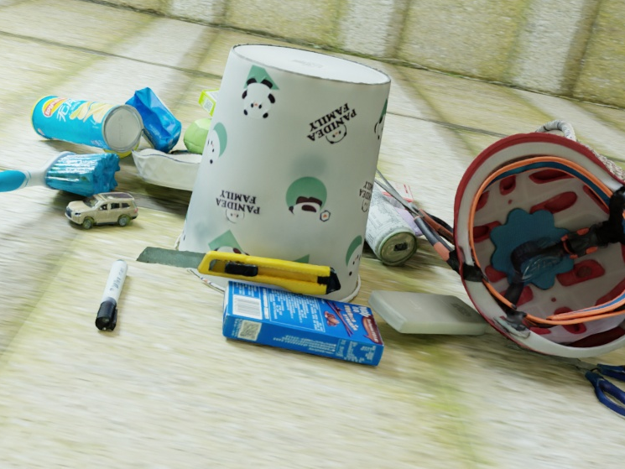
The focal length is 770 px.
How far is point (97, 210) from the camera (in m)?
0.942
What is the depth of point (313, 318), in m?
0.769
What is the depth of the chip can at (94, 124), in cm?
116.3
